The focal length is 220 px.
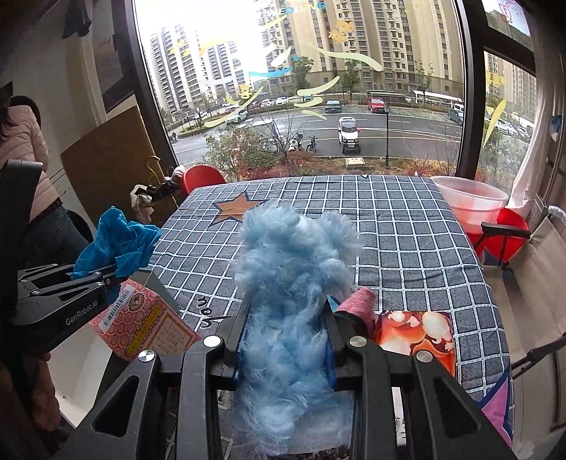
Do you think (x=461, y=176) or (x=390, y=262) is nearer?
(x=390, y=262)

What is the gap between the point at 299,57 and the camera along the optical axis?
767 millimetres

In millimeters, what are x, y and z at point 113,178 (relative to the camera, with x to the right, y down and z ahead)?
(-1028, -328, 1039)

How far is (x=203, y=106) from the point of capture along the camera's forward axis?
102.0 cm

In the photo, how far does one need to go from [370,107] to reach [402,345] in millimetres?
1017

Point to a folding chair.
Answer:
(535, 255)

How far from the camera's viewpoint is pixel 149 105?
1002mm

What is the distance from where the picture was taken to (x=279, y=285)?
0.339ft

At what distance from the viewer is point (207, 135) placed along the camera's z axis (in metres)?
1.138

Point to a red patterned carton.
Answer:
[146, 324]

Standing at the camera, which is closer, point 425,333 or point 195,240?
point 425,333

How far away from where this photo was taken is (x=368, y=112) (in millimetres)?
887

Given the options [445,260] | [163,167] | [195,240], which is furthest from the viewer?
[163,167]

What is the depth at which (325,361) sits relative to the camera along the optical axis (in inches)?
3.12

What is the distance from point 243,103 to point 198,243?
2.699 ft

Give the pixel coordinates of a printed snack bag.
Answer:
(416,337)

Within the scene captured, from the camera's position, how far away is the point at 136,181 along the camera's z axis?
43.90 inches

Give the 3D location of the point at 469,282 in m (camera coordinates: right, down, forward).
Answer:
(0.308, 0.081, 0.263)

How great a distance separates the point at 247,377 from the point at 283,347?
0.067ft
